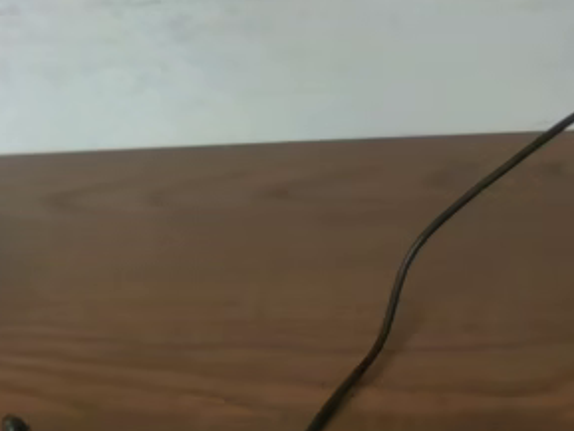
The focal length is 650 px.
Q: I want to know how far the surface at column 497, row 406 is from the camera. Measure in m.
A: Estimated at 0.311 metres.
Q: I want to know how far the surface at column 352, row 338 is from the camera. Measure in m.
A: Estimated at 0.371 metres.
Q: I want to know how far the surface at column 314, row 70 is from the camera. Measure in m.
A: Estimated at 0.603 metres.
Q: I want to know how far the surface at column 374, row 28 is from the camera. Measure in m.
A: Estimated at 0.575 metres.
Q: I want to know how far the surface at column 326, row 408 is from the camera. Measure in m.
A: Estimated at 0.324 metres.
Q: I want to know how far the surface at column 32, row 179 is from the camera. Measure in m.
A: Estimated at 0.634 metres.
